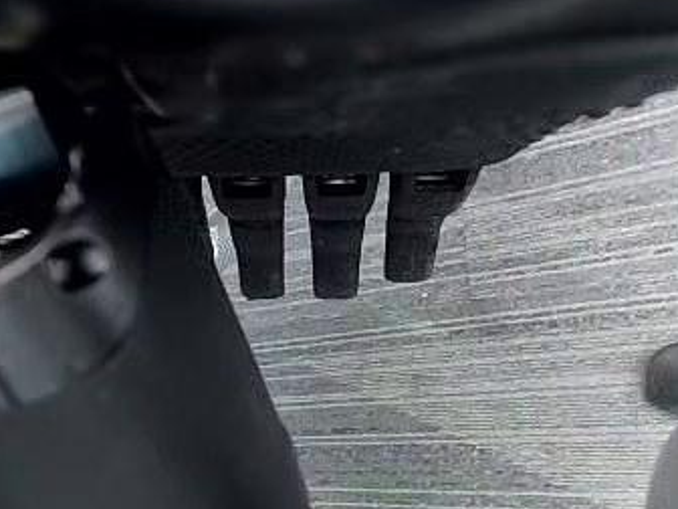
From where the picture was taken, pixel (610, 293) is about 565 mm away.
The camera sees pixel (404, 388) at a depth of 639 mm.
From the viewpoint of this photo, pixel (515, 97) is 65 mm away.
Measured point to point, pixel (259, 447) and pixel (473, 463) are 588 mm apart.
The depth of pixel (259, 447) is 64 mm.
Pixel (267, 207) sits 133 mm from the camera.
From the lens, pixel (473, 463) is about 601 mm away.
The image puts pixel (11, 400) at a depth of 45 mm.
